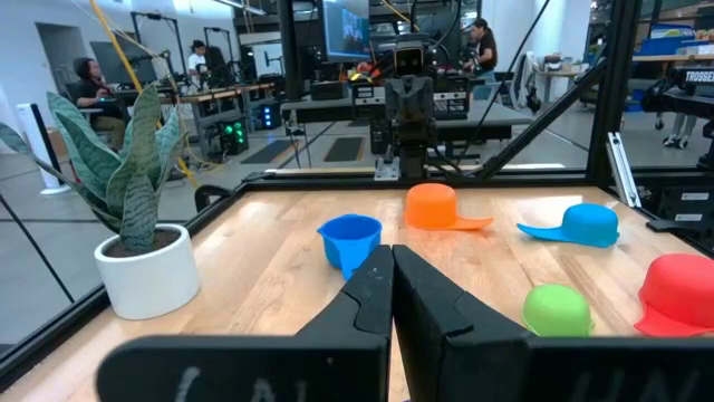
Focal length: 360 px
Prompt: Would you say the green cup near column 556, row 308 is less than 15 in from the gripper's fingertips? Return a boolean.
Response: true

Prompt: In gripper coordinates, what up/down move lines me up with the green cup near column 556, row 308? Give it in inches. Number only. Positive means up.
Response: -6.1

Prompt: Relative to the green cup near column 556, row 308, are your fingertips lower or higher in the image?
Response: higher

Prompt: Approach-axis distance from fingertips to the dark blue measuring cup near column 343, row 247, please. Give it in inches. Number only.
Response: 11.7

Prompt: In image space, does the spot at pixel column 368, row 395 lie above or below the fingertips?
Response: below

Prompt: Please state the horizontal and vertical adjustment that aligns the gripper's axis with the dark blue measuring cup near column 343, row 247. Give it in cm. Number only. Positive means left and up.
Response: (+3.2, -14.2)

